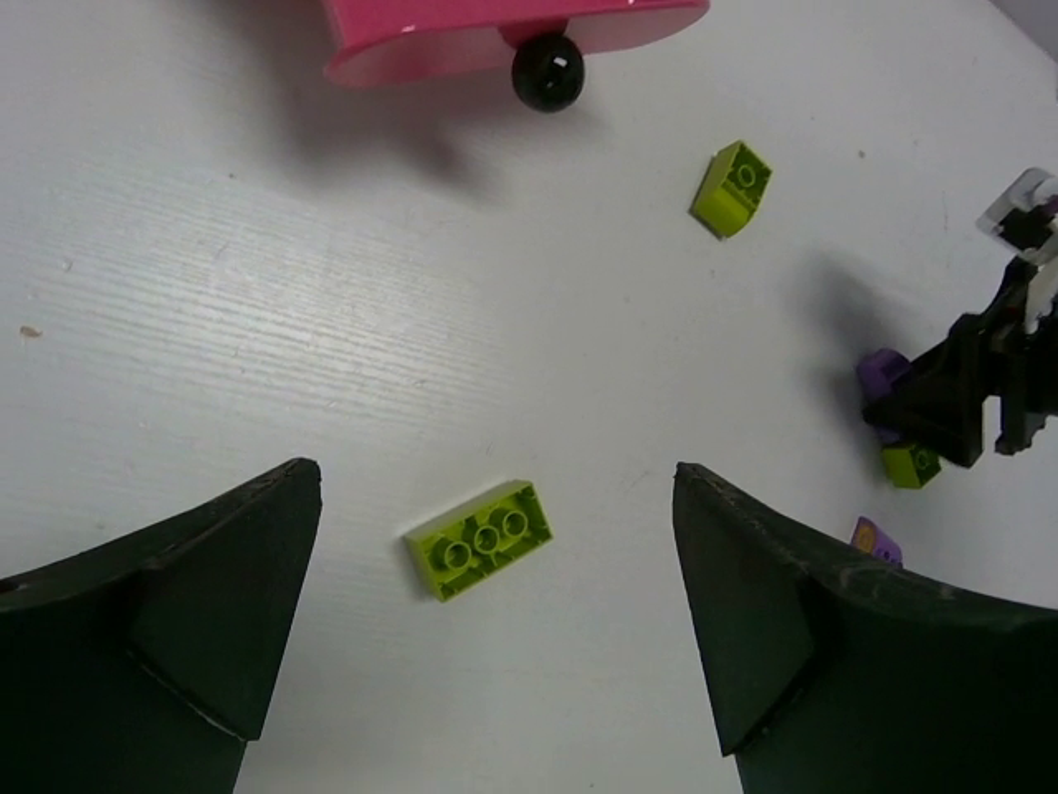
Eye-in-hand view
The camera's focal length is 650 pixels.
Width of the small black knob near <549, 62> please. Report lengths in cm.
Roughly 2.9 cm
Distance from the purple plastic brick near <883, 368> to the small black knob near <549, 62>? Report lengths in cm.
Roughly 33.5 cm
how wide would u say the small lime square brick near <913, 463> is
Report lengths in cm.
Roughly 3.8 cm
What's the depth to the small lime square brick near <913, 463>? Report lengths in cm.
Roughly 45.6 cm
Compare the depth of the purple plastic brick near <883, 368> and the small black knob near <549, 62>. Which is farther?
The purple plastic brick
